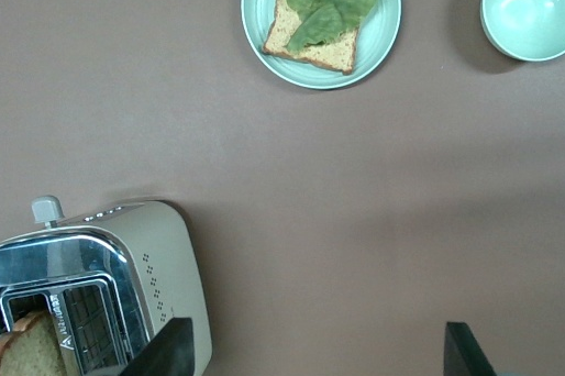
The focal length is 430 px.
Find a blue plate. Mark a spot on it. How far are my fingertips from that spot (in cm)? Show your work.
Where the fingertips would meet: at (319, 345), depth: about 16.4 cm
Blue plate: at (380, 25), depth: about 54.2 cm
Ahead = object depth - fingertip depth = 54.2 - 16.4 = 37.8 cm
Right of the fingertips: about 5.4 cm
Down from the fingertips: about -26.4 cm
Distance = sqrt(ahead^2 + right^2 + down^2) = sqrt(37.8^2 + 5.4^2 + (-26.4)^2) = 46.4 cm
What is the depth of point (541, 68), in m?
0.568
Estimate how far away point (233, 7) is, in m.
0.546
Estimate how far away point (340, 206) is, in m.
0.580
